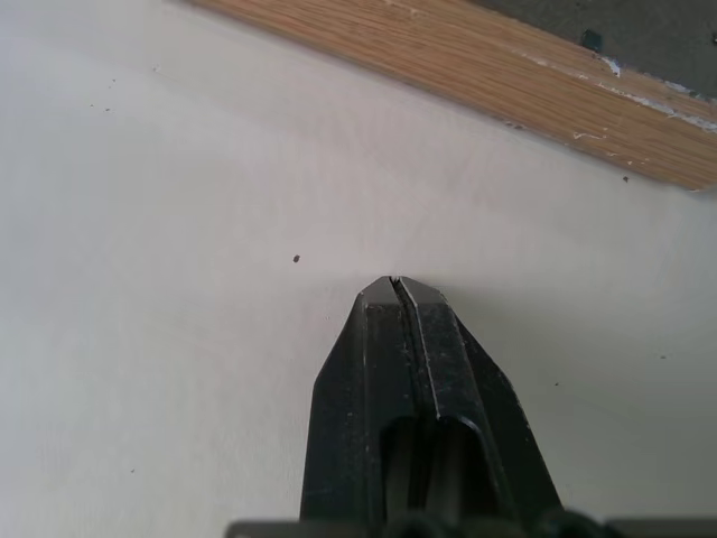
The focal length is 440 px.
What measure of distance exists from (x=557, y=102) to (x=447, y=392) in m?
0.077

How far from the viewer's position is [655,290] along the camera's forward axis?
0.357 ft

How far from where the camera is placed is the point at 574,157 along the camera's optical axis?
116 millimetres

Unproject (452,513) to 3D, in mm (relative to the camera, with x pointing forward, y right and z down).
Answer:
(62, 13, 35)

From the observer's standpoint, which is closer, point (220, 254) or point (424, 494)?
point (424, 494)

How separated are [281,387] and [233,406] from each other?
0.012m

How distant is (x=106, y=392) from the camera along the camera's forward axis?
101mm

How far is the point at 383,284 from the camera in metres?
0.089

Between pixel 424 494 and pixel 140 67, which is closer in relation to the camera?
pixel 424 494

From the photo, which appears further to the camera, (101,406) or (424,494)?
(101,406)

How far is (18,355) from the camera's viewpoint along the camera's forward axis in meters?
0.102

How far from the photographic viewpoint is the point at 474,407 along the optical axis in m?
0.061

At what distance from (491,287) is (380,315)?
1.70 inches

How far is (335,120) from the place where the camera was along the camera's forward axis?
0.117 metres

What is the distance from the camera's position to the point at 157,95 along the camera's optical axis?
115 mm

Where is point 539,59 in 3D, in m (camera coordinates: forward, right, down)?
(0.094, 0.039, -0.045)

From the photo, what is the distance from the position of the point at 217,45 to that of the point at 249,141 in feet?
0.091

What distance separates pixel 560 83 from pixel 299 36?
6.4 cm

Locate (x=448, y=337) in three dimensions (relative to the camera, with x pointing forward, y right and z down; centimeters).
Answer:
(7.0, 1.4, 1.1)

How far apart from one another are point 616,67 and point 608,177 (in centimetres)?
3.1

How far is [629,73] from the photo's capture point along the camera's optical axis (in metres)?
0.093
